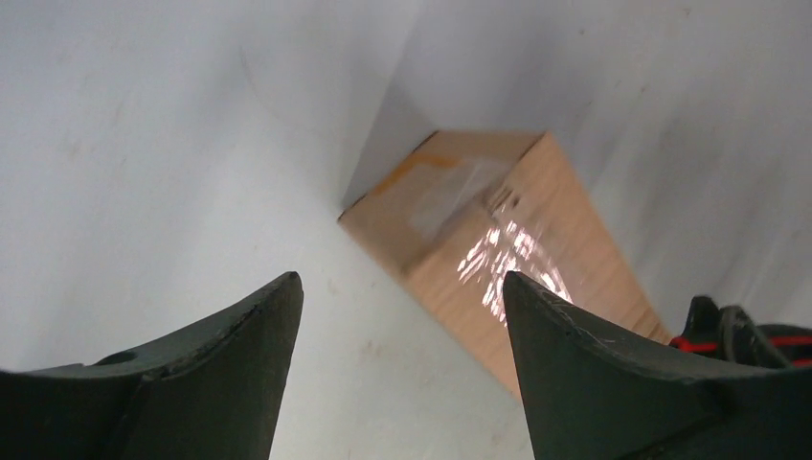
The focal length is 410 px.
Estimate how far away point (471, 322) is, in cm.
19.8
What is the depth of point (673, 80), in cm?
35.9
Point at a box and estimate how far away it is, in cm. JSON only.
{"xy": [478, 213], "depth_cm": 18.5}
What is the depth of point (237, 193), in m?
0.260
